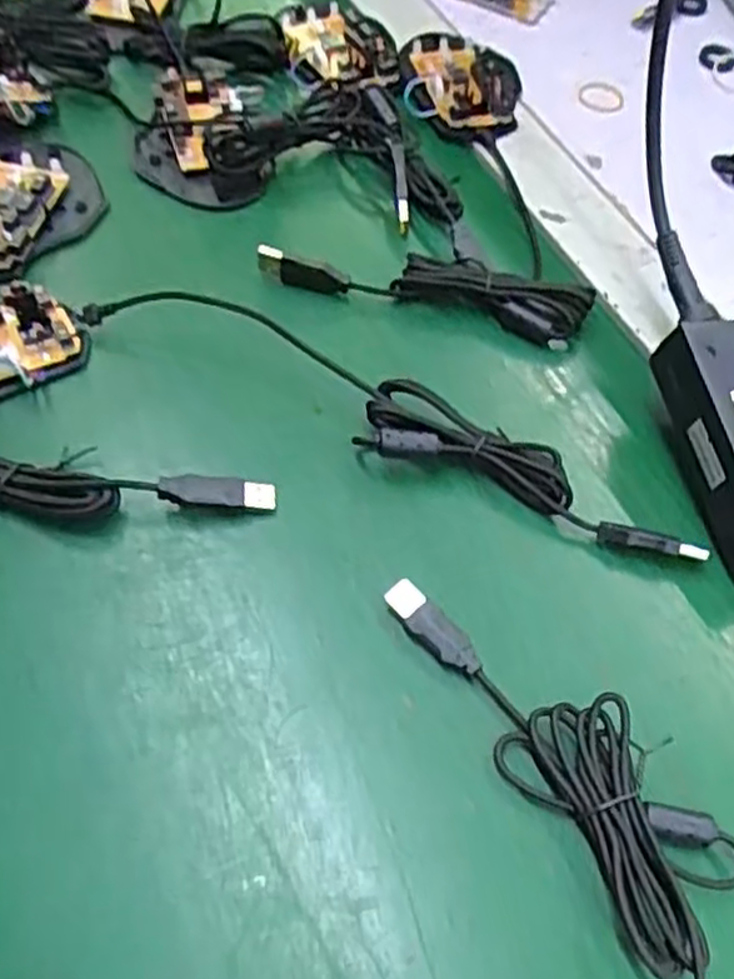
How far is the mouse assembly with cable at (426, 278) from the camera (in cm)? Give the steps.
Opposite edges: (420, 35), (566, 348)
Actual size ≈ 20.3 cm
Size in the image = √((566 − 420)² + (348 − 35)²) = 345 px
Focal length ≈ 840 px
Distance from the camera = focal length × actual size ÷ size in the image = 840 × 20.3 ÷ 345 = 49.4 cm
